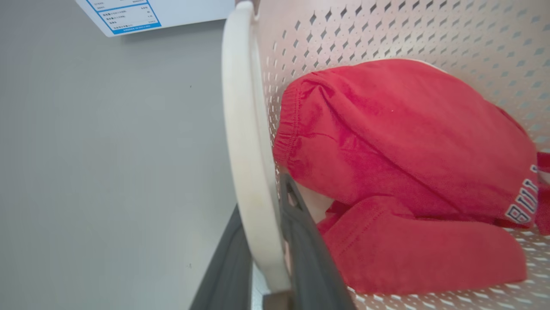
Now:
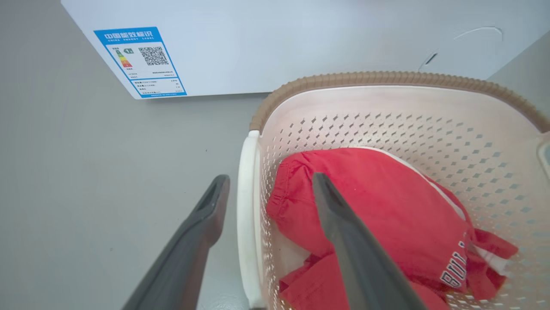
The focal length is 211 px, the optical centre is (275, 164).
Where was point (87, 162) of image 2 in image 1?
[70, 111]
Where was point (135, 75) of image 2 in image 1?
[101, 5]
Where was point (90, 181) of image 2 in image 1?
[76, 129]
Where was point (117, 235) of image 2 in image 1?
[114, 177]
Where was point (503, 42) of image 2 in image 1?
out of view
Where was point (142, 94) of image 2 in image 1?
[113, 30]
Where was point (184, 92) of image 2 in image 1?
[157, 22]
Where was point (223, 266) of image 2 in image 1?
[224, 195]
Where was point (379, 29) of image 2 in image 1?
out of view
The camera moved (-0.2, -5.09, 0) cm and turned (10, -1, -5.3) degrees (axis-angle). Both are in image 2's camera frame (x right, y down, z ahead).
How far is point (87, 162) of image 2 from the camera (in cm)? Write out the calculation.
Same point in image 1: (70, 111)
Lens distortion: too large to triangulate
Depth ≈ 32.5 cm
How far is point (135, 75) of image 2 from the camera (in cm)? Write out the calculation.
Same point in image 1: (101, 5)
Lens distortion: too large to triangulate
Depth ≈ 29.5 cm
